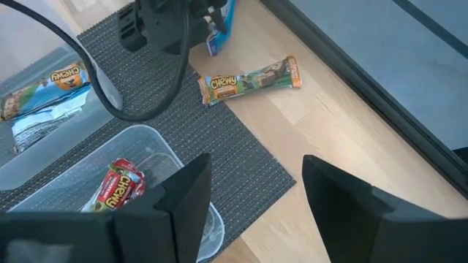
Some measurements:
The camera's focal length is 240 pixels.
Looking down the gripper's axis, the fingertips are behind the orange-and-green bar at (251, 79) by 8.5in.
